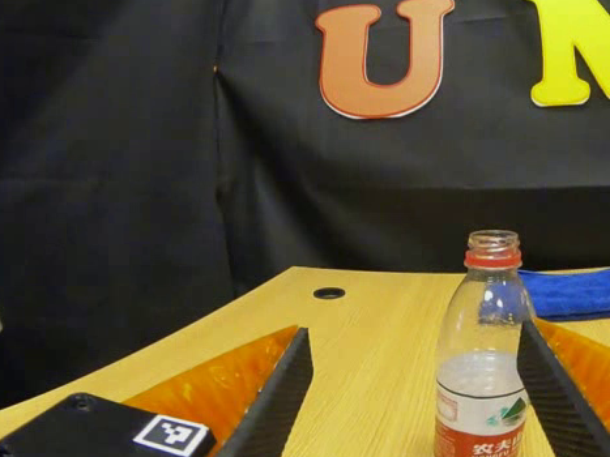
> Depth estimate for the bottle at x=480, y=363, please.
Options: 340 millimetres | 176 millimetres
176 millimetres
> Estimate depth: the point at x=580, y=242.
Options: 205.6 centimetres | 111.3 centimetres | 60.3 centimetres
60.3 centimetres
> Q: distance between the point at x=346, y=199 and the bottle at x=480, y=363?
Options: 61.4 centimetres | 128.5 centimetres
61.4 centimetres
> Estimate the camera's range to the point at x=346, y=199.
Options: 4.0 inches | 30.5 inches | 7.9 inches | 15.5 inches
30.5 inches
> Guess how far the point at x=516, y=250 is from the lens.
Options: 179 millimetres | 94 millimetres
179 millimetres
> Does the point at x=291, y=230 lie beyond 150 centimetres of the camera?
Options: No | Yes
No
